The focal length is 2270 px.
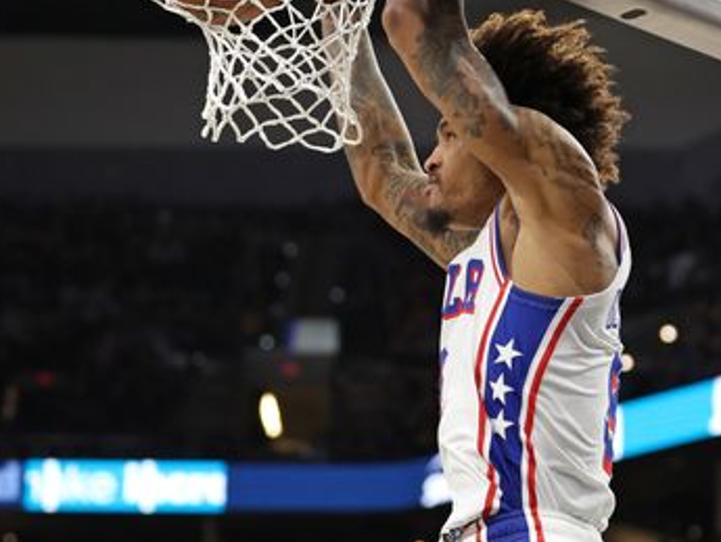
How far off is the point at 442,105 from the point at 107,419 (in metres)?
18.9

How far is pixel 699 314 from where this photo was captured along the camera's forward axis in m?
21.4

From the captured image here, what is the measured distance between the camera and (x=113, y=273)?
2434cm

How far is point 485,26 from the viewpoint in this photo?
4.24 meters

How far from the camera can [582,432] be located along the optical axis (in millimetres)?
3788

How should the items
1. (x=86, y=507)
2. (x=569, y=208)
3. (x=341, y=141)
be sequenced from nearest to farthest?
(x=569, y=208)
(x=341, y=141)
(x=86, y=507)

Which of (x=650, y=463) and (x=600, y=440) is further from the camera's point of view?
(x=650, y=463)

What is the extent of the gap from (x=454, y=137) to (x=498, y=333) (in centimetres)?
41

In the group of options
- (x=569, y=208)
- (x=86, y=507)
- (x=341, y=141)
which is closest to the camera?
(x=569, y=208)

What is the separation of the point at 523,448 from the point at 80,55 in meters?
23.1

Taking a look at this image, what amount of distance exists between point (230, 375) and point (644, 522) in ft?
16.1

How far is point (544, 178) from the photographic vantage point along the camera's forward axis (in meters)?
3.75

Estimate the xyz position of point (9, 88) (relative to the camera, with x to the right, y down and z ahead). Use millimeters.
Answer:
(-4027, -2089, 26245)

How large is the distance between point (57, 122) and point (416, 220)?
72.8 feet

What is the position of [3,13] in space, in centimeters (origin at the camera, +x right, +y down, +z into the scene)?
(-366, -263, 2338)

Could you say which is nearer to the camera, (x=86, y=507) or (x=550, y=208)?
(x=550, y=208)

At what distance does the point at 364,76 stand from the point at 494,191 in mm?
655

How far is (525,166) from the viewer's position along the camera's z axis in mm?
3761

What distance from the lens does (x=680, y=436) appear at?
20.2 meters

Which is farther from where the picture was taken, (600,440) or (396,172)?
(396,172)

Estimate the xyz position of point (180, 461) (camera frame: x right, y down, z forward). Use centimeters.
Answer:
(-169, 179, 2164)

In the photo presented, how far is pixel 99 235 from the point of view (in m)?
24.8

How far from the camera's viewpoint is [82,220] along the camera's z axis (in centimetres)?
2488
